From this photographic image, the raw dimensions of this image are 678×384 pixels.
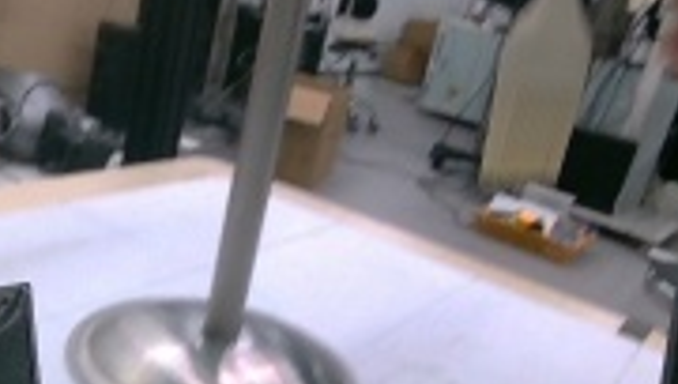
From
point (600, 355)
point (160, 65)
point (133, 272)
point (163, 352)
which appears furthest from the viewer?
point (160, 65)

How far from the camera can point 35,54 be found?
122.07 inches

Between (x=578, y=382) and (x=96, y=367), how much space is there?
29.5 cm

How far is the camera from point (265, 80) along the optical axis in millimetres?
367

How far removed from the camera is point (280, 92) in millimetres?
369

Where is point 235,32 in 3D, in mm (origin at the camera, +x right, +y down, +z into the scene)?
(-483, -723, 3828)

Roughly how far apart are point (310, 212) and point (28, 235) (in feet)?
0.858

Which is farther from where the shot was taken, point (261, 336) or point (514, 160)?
point (261, 336)

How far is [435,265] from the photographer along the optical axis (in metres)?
0.657

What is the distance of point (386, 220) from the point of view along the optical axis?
3004mm

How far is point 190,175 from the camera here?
0.758 meters

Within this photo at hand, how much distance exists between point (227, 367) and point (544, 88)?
0.225m

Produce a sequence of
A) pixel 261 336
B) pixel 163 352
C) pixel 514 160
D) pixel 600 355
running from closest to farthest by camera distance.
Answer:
pixel 514 160
pixel 163 352
pixel 261 336
pixel 600 355

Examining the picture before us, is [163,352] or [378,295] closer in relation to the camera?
[163,352]

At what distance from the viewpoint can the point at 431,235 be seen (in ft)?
9.591

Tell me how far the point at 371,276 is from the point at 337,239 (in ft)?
0.239

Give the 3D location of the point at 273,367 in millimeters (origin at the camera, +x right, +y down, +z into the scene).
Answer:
(-34, 90, 411)

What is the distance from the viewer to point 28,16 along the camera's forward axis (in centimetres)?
304.1

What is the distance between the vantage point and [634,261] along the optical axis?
124.77 inches

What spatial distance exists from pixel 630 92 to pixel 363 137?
1227 mm

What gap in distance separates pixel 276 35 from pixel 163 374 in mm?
165

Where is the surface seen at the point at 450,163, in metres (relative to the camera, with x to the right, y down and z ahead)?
(0.510, -0.122, 3.939)

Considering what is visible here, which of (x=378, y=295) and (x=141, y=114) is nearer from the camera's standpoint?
(x=378, y=295)
